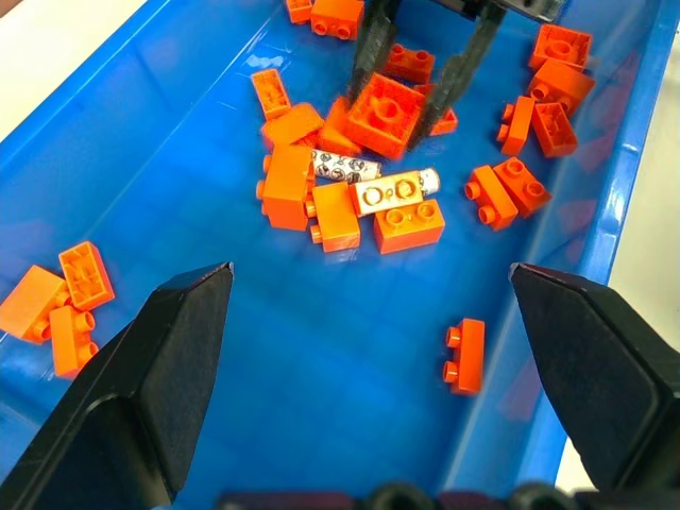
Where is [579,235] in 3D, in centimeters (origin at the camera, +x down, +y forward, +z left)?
(-0.8, 15.6, -8.9)

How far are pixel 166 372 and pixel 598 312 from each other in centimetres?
7.2

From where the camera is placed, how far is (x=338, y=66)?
0.258m

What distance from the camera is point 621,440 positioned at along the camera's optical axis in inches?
2.56

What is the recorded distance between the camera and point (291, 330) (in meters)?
0.192

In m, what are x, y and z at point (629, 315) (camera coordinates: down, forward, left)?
(0.010, 0.070, -0.049)

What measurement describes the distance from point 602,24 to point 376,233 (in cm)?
19.1

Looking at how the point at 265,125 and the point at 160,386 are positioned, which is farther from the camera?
the point at 265,125

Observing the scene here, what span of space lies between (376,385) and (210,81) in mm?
198

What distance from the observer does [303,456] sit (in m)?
0.169

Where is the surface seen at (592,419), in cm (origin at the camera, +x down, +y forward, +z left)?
(2.8, 7.2, -4.3)

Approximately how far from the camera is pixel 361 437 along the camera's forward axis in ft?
0.564

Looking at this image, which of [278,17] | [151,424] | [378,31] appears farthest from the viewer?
[278,17]

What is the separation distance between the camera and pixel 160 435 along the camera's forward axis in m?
0.063

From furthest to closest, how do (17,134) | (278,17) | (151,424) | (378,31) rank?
(278,17) > (378,31) > (17,134) > (151,424)

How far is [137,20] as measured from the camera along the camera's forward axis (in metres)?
0.195

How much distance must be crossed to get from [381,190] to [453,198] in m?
0.046

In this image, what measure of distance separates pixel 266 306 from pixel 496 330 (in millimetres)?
106

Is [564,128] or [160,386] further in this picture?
[564,128]

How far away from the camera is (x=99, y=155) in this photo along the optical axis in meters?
0.201

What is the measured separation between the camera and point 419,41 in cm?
26.7

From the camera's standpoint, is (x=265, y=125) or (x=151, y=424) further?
(x=265, y=125)

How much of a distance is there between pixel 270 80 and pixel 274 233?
0.312 feet
